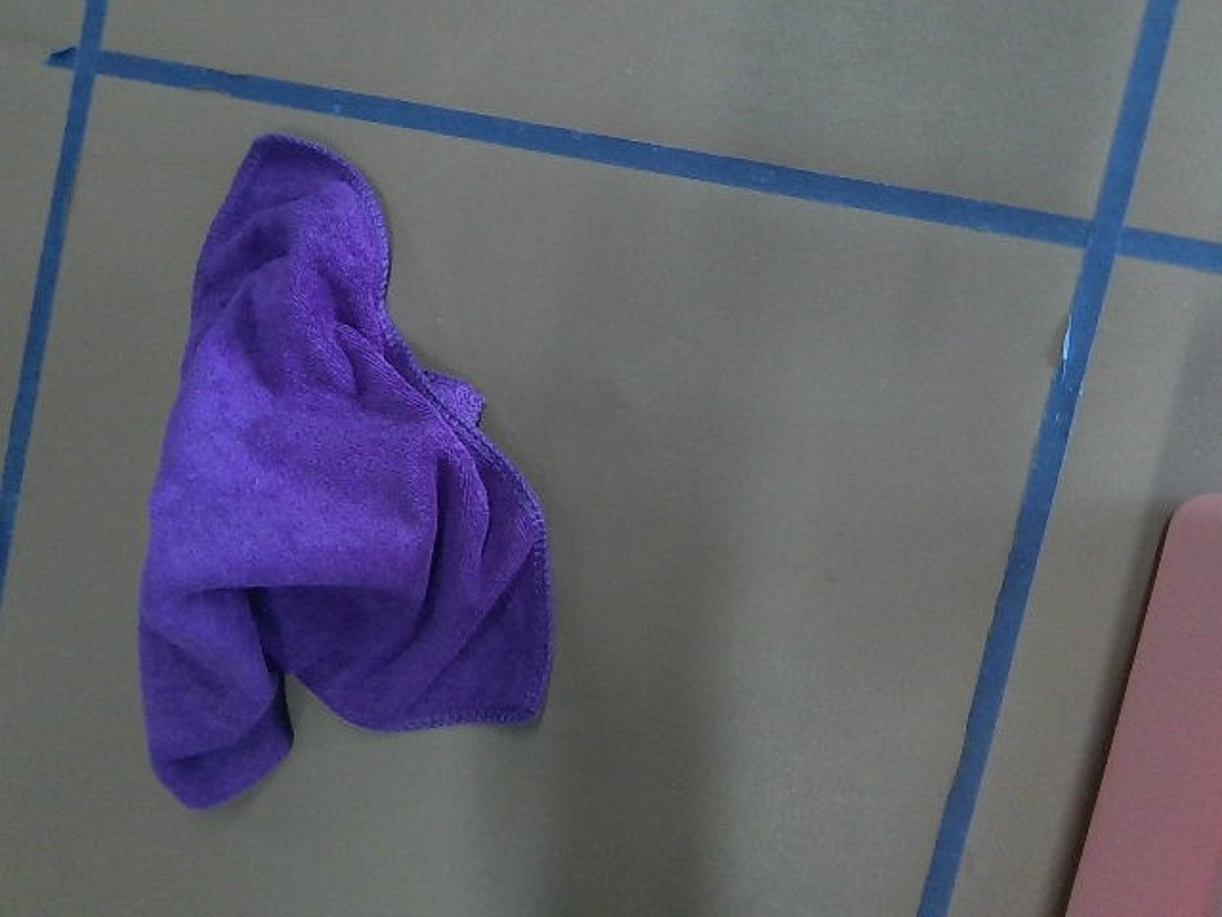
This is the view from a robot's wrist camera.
the purple cloth seen at (346, 539) maximum length: 22.2 centimetres
width (the purple cloth seen at (346, 539)): 11.4 centimetres
